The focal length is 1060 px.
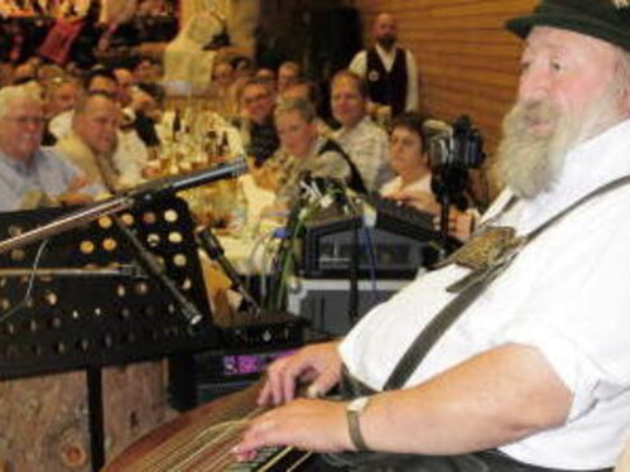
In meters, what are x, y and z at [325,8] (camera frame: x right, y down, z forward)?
(0.13, -2.97, 13.86)

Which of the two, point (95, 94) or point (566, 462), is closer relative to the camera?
point (566, 462)

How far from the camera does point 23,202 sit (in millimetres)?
4528

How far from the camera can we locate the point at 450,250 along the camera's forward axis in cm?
332

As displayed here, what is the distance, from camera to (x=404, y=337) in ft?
6.47

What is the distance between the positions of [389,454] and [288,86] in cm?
597

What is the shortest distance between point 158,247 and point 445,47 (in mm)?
7738

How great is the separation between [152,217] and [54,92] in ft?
15.1

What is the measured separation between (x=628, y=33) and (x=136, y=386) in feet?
7.15

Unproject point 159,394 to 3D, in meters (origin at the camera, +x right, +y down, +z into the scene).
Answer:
(-0.51, 0.52, 3.49)

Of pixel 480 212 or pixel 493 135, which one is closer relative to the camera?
pixel 480 212

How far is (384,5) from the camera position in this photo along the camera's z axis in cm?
1286

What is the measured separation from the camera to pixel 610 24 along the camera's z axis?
175 centimetres

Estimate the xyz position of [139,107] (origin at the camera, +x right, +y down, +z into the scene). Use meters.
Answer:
(-1.20, -0.88, 7.35)

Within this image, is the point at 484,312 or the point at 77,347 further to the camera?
the point at 77,347

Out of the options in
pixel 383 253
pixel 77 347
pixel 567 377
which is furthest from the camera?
pixel 383 253

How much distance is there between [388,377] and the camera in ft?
6.47

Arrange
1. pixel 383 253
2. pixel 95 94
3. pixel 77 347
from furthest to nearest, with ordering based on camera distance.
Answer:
pixel 95 94 → pixel 383 253 → pixel 77 347

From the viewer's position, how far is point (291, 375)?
7.25 feet

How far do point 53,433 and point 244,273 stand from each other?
107cm

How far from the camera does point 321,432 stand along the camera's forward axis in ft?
5.77

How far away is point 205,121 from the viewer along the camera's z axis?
580 cm

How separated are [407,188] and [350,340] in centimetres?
292
